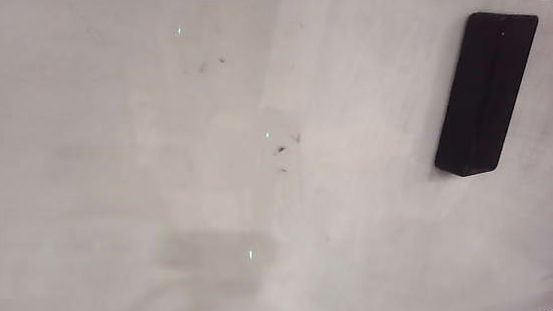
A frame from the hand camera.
- The black eraser: how long in centimetres?
- 12.3 centimetres.
- Judging by the image, how wide do you think the black eraser is in centimetres?
- 5.2 centimetres.
- Straight-line distance, the whiteboard located at (x=116, y=180) to the black eraser located at (x=485, y=92) in centimetres?
- 28.4 centimetres.
- For this photo, is the black eraser or the whiteboard closer to the camera?
- The whiteboard.
